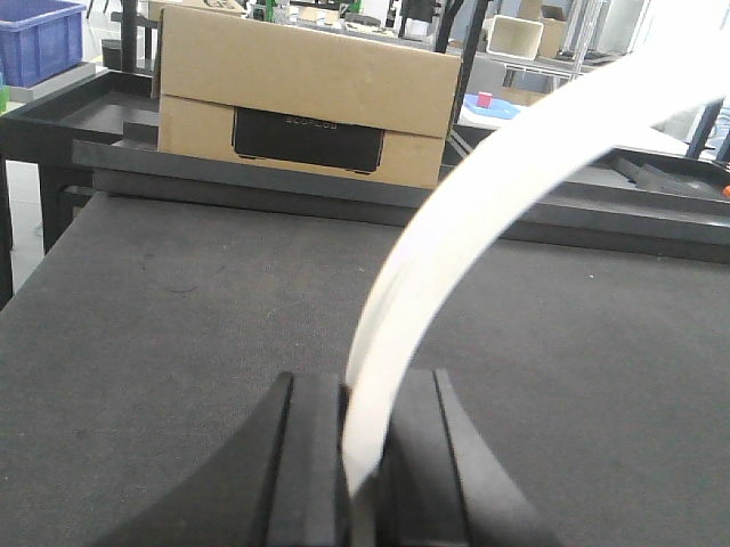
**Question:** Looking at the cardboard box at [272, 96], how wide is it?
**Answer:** 21.1cm

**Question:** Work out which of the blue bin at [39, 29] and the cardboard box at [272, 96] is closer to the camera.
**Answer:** The cardboard box

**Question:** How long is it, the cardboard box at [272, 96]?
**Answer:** 45.0cm

